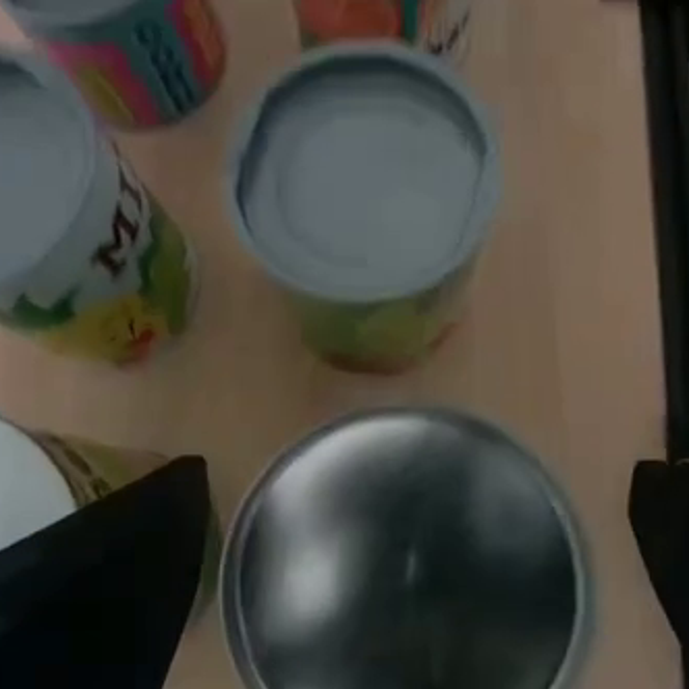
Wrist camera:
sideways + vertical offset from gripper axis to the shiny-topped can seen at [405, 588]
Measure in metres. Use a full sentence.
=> Pointing the fingers straight at the shiny-topped can seen at [405, 588] calls for a shift of 0.004 m to the left and 0.022 m down.
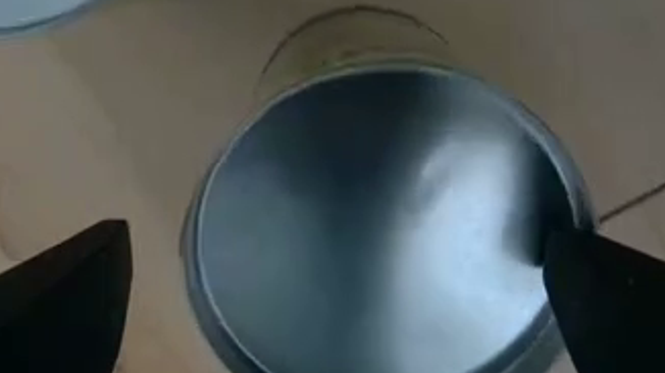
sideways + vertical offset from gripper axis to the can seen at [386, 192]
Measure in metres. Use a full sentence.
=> Pointing the fingers straight at the can seen at [386, 192] calls for a shift of 0.006 m to the right and 0.010 m up.
